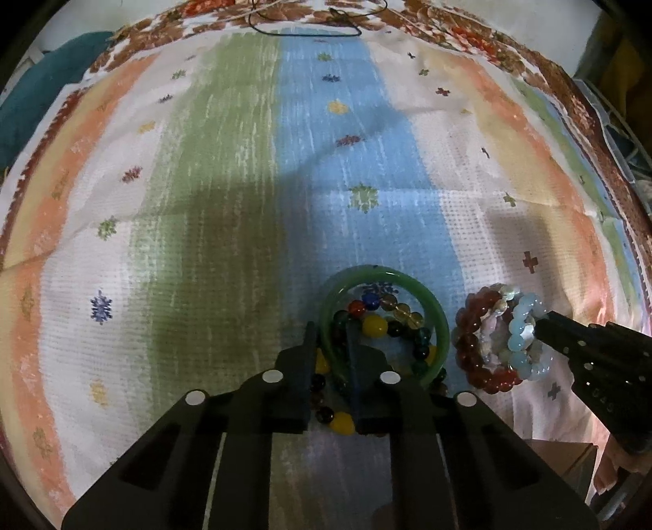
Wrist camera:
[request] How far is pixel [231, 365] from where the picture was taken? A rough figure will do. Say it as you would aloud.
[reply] five inches
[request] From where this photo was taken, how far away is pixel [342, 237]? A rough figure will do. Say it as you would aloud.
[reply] six inches
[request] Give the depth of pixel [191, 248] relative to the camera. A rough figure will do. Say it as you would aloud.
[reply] five inches
